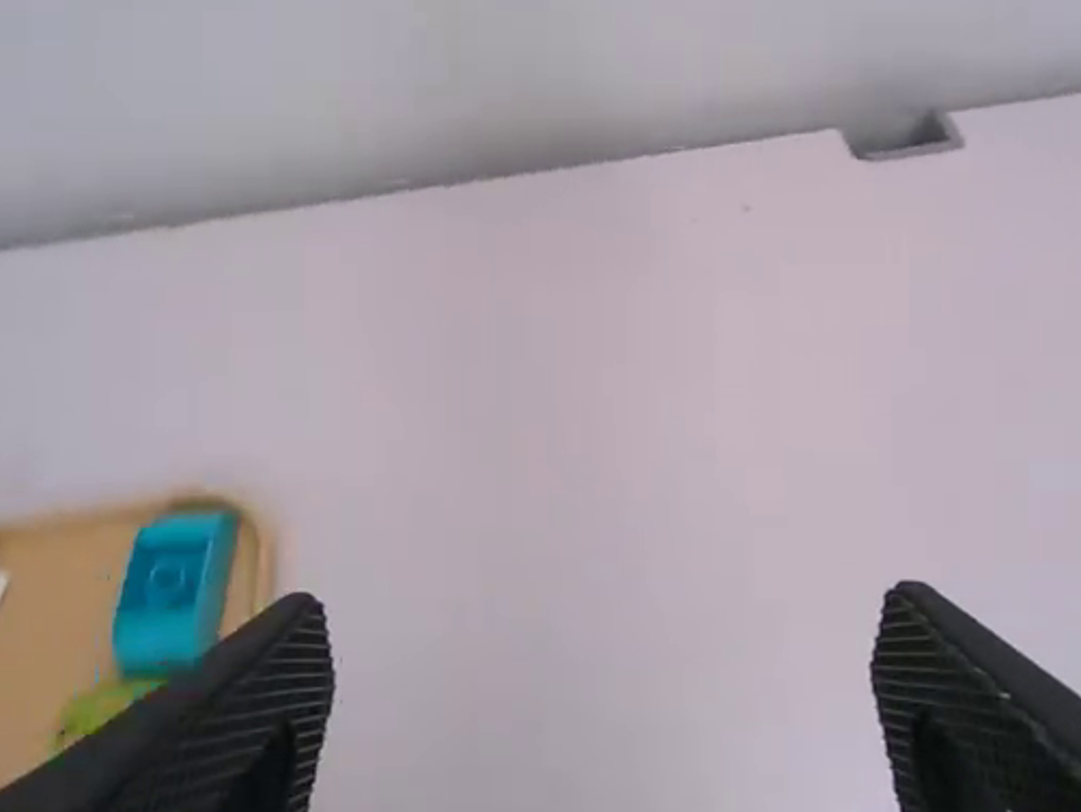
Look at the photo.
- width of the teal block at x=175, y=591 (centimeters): 4
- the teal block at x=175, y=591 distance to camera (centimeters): 31
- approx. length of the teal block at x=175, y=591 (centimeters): 6
